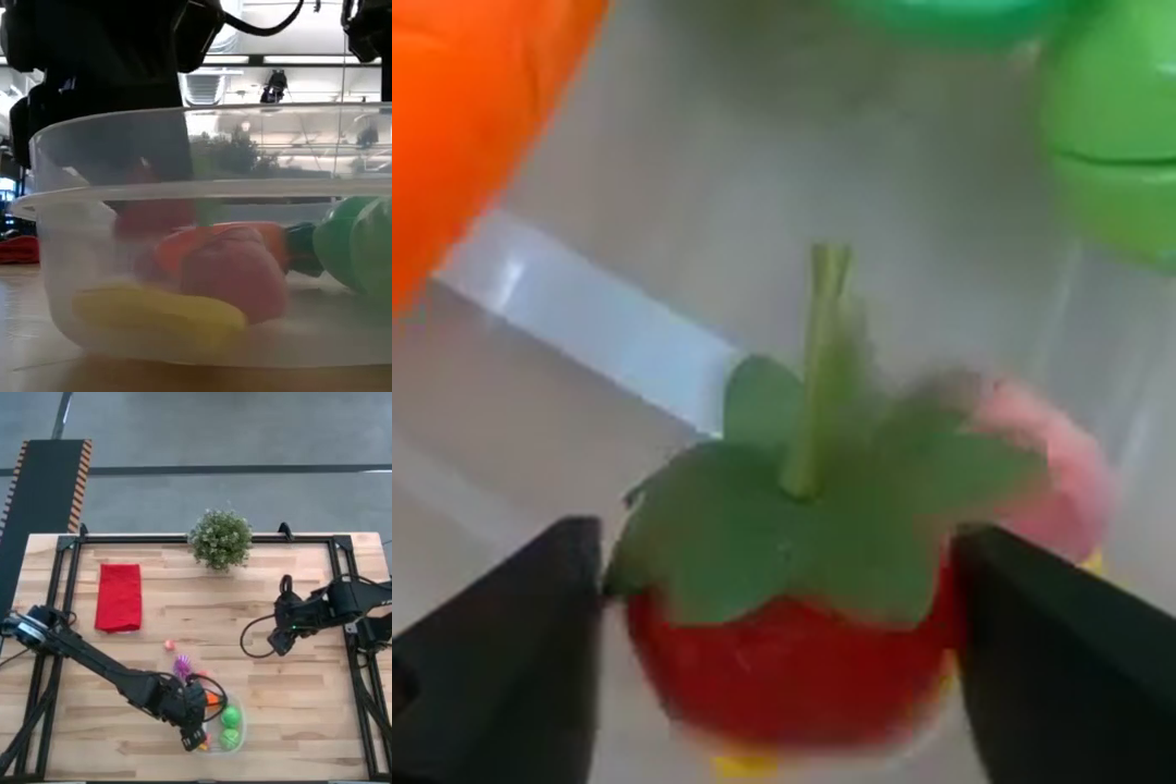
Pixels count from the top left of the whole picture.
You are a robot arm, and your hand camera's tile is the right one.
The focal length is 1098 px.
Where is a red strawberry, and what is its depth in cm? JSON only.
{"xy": [792, 667], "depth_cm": 9.3}
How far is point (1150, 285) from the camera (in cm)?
18.4
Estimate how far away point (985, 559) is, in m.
0.096
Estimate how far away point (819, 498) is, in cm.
10.0
